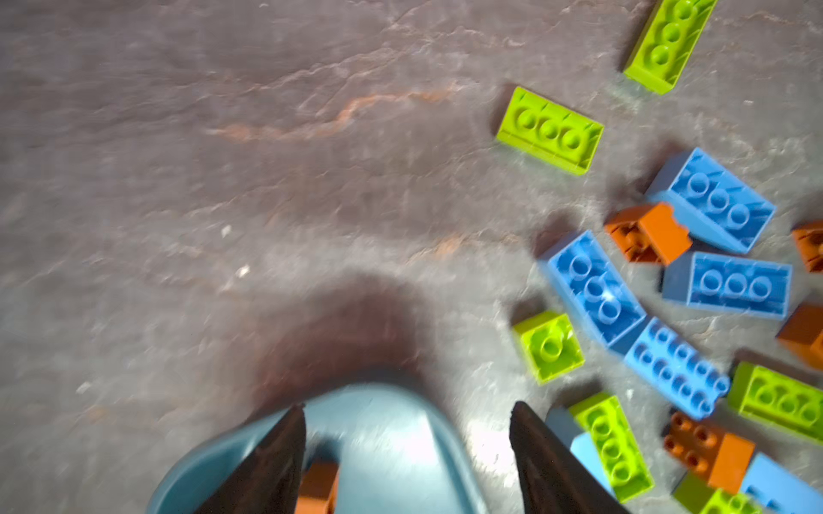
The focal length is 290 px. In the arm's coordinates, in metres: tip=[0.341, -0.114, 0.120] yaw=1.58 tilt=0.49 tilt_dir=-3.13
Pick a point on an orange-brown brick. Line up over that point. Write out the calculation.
Orange-brown brick: at (650, 238)
Where the gripper would land: (405, 336)
Error right in the image ≈ 0.150 m
Error up in the image ≈ 0.062 m
Image right, in the arm's axes = (cos(yaw), sin(yaw)) = (cos(1.58), sin(1.58)) = (-0.009, 1.000)
Image up, in the arm's axes = (-sin(yaw), cos(yaw)) = (-1.000, -0.009)
Move = error right * image right + error up * image up = 0.150 * (-0.009, 1.000) + 0.062 * (-1.000, -0.009) = (-0.063, 0.149) m
Goal = tip + move = (0.341, -0.114) + (-0.063, 0.149) = (0.278, 0.035) m
Length of the move = sqrt((-0.063)^2 + 0.149^2) = 0.162 m
Lined up to begin with (within 0.02 m)? 0.162 >= 0.02, so no
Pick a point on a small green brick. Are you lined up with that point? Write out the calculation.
Small green brick: at (544, 334)
Where the gripper would land: (405, 336)
Error right in the image ≈ 0.090 m
Error up in the image ≈ 0.004 m
Image right, in the arm's axes = (cos(yaw), sin(yaw)) = (cos(1.58), sin(1.58)) = (-0.009, 1.000)
Image up, in the arm's axes = (-sin(yaw), cos(yaw)) = (-1.000, -0.009)
Move = error right * image right + error up * image up = 0.090 * (-0.009, 1.000) + 0.004 * (-1.000, -0.009) = (-0.005, 0.090) m
Goal = tip + move = (0.341, -0.114) + (-0.005, 0.090) = (0.336, -0.024) m
Length of the move = sqrt((-0.005)^2 + 0.090^2) = 0.090 m
Lined up (within 0.02 m)? 0.090 >= 0.02, so no
